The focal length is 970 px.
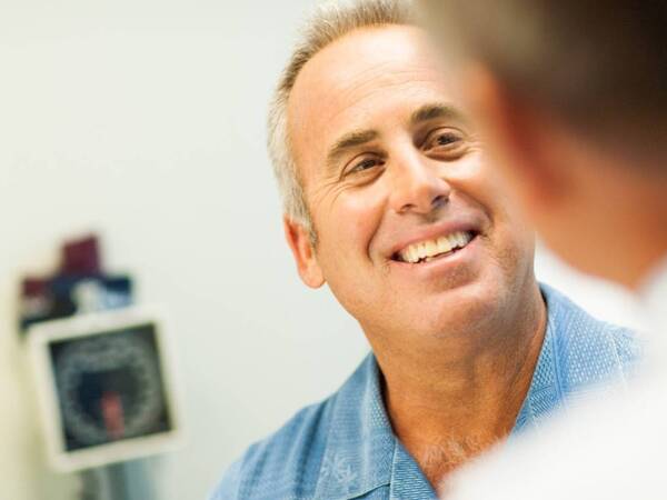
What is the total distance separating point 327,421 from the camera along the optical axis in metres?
1.42

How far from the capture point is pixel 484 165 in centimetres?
123

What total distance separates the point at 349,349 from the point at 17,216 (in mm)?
939

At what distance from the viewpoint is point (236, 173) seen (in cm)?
261

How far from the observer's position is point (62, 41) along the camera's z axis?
8.27ft

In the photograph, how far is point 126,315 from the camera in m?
2.32

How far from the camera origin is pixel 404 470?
1264 mm

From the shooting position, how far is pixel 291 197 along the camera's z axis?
1.45 metres

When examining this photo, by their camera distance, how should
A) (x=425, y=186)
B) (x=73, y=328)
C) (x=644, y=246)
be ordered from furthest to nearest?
(x=73, y=328) → (x=425, y=186) → (x=644, y=246)

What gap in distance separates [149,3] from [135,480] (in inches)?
48.9

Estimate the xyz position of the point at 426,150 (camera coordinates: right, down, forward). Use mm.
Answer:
(120, -128, 1254)

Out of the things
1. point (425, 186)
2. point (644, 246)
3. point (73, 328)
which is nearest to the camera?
point (644, 246)

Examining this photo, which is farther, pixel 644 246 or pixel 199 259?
pixel 199 259

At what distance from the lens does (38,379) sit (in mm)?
2279

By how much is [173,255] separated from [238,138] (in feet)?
1.18

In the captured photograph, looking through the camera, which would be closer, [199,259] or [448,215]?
[448,215]

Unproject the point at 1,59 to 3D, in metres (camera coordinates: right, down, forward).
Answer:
(-0.84, -0.48, 2.47)

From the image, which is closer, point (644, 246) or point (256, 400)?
point (644, 246)

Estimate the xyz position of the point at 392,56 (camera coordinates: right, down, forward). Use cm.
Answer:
(8, -26, 132)

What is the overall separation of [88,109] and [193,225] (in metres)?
0.40

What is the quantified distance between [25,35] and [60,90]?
0.17 meters

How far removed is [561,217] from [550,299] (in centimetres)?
84

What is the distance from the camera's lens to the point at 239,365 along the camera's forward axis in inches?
101
